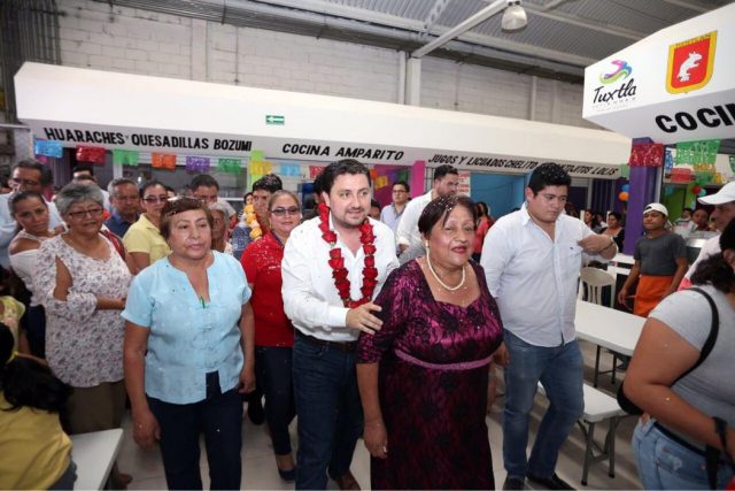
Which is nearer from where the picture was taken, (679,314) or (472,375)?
(679,314)

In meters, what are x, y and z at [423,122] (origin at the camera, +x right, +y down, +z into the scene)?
(0.89, -1.97, 6.70)

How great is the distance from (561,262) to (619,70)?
11.6 feet

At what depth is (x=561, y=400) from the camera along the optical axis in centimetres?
220

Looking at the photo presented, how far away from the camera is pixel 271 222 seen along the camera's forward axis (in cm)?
245

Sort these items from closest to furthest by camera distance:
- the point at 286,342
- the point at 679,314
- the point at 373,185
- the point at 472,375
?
the point at 679,314 → the point at 472,375 → the point at 286,342 → the point at 373,185

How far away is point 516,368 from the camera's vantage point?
7.12 ft

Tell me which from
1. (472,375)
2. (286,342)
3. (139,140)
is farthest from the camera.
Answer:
(139,140)

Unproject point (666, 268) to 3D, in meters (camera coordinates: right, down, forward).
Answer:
(2.72, 0.21, 3.81)

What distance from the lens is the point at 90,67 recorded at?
6.73 meters

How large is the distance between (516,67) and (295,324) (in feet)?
31.3

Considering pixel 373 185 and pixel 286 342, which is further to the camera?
pixel 373 185

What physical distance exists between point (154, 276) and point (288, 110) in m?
4.76

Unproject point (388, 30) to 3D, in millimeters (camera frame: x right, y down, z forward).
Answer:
(401, -4055, 7902)

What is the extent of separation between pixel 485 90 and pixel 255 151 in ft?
20.4

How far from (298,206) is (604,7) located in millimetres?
8214

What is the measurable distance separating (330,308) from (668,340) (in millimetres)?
1029

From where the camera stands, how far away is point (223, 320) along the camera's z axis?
1.67 metres

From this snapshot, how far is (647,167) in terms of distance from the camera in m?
4.94

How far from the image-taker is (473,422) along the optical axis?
4.91 feet

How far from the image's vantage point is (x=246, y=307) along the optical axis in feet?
6.43

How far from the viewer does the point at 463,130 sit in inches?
274

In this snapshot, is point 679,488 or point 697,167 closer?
point 679,488
